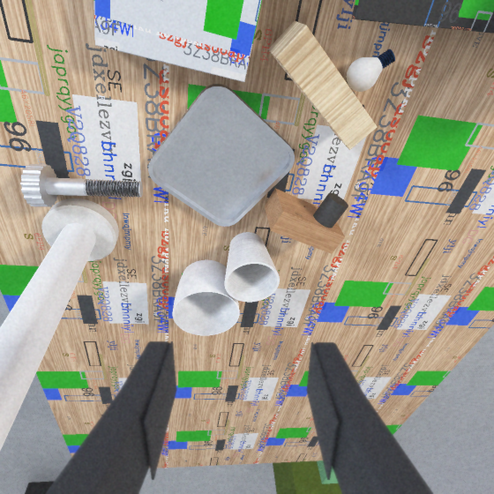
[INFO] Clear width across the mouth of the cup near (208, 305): 9 centimeters
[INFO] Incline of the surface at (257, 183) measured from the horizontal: 0°
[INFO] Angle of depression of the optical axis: 52°
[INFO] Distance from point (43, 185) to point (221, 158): 20 centimeters
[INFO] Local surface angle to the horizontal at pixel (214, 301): 79°
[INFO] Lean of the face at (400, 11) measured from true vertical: 75°
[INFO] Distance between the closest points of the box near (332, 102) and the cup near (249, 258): 16 centimeters
